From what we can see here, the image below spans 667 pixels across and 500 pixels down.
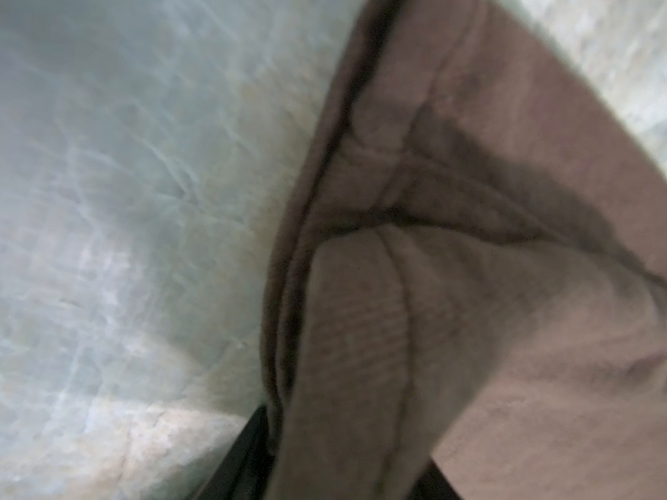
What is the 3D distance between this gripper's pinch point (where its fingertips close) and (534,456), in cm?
10.9

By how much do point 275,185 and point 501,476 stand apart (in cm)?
16.4

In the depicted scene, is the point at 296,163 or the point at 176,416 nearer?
the point at 296,163

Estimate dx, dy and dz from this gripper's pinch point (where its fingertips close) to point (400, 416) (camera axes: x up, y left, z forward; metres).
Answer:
(0.021, -0.018, -0.035)

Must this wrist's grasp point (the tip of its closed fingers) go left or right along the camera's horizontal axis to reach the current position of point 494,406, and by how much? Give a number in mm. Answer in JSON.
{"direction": "right", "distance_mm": 64}

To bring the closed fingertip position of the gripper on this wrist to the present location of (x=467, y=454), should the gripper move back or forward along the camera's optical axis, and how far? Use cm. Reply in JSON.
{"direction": "forward", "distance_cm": 2.6}

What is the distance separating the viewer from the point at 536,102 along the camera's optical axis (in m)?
0.066

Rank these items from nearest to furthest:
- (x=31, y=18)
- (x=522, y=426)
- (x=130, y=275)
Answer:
(x=31, y=18) < (x=130, y=275) < (x=522, y=426)

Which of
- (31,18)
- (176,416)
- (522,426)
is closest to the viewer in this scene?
(31,18)

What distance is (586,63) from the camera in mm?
67

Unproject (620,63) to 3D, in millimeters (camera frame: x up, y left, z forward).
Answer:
(41, -67, 69)

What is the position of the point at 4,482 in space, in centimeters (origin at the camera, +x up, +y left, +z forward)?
(-6.6, 10.0, 8.0)

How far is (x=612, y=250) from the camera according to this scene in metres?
0.087

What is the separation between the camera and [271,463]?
0.082 metres

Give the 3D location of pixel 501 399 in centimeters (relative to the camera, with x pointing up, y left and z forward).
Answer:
(-5.2, -6.2, 10.4)

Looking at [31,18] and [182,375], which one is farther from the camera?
[182,375]

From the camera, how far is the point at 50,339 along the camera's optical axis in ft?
0.214

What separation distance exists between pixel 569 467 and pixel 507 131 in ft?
0.553

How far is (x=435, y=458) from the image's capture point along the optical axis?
0.117 metres

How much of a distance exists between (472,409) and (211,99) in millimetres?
123

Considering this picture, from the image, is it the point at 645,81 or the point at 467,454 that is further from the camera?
the point at 467,454

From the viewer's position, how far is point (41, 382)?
6.9 cm

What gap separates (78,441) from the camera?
8.0 centimetres

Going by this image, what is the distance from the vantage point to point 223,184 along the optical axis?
0.196 ft

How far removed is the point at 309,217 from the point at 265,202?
11 millimetres

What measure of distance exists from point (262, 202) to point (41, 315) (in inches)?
2.23

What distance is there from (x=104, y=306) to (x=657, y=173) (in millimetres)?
150
